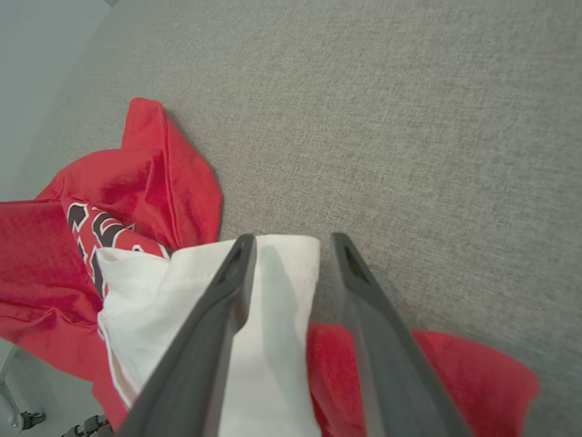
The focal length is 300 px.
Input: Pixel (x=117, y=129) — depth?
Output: 28.7 cm
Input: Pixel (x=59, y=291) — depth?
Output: 22.1 cm
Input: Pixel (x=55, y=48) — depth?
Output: 73.6 cm
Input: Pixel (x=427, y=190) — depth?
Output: 12.7 cm
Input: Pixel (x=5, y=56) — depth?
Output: 65.7 cm
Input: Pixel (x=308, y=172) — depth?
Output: 15.9 cm
